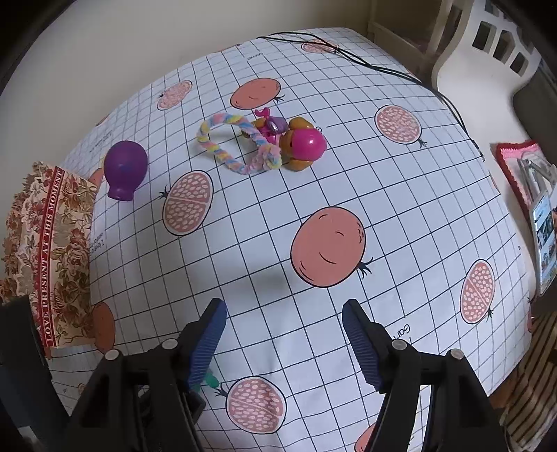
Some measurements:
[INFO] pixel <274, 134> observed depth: 17.6 cm
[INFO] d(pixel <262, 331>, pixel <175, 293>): 8.8 cm
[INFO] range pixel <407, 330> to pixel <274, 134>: 21.3 cm
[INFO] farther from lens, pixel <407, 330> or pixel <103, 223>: pixel <103, 223>
